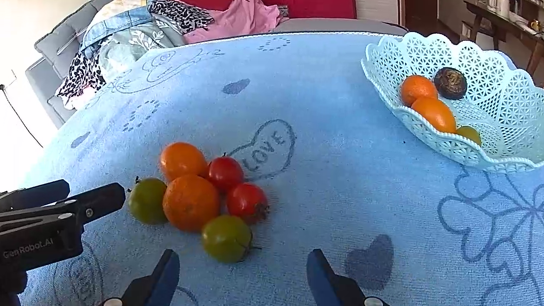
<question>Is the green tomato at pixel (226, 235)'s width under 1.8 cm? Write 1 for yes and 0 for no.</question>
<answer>0</answer>
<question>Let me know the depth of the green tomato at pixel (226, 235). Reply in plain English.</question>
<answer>Judging by eye, the green tomato at pixel (226, 235) is 14.5 cm from the camera.</answer>
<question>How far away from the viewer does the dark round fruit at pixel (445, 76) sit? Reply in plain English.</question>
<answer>The depth of the dark round fruit at pixel (445, 76) is 18.8 cm.</answer>
